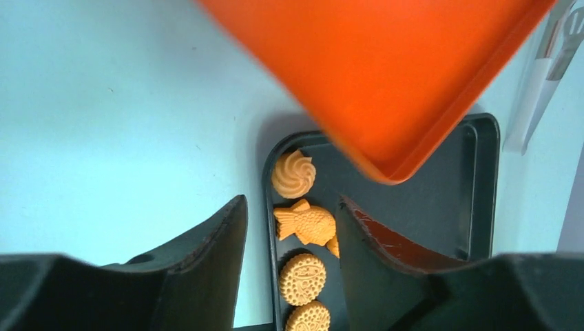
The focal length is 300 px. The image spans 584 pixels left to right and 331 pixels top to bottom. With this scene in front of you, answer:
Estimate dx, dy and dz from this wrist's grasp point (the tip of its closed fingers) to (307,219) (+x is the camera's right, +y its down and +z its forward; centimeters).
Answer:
(1.4, 2.9, 10.9)

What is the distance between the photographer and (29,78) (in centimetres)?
16.4

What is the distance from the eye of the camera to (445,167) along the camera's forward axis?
374 millimetres

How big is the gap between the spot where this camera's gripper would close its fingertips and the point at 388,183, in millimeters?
58

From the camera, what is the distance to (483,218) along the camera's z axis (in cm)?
41.7

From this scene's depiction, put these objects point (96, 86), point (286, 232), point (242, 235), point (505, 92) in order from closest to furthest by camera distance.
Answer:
point (242, 235) → point (96, 86) → point (286, 232) → point (505, 92)

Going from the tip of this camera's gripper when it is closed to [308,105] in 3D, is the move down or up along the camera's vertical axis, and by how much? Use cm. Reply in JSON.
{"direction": "up", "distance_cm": 5.2}

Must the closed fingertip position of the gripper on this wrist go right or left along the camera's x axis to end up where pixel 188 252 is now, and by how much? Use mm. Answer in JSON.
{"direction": "left", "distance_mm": 26}

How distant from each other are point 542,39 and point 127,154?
1.890ft

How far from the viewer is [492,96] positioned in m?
0.408

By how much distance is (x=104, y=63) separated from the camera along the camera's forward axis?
181mm

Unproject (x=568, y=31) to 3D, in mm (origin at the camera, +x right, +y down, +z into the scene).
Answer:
(447, -219, 478)

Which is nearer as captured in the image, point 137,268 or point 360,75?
point 137,268

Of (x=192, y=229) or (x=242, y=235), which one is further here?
(x=242, y=235)

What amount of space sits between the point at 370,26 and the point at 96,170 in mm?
189

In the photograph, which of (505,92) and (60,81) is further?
(505,92)

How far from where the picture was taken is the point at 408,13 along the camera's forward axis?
6.84 inches

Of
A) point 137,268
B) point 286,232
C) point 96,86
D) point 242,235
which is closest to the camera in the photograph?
point 137,268

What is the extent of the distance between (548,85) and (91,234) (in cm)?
59.2

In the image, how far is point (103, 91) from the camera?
18.3 cm

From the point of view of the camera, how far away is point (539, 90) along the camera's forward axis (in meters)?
0.430

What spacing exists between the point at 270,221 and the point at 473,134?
319 millimetres

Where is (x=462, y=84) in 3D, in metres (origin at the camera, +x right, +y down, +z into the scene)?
(0.108, -0.053, 0.188)

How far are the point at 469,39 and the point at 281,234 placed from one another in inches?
7.80

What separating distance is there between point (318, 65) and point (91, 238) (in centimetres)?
18.1

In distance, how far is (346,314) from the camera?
1.038 ft

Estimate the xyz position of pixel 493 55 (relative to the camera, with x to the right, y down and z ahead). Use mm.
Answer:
(131, -73, 192)
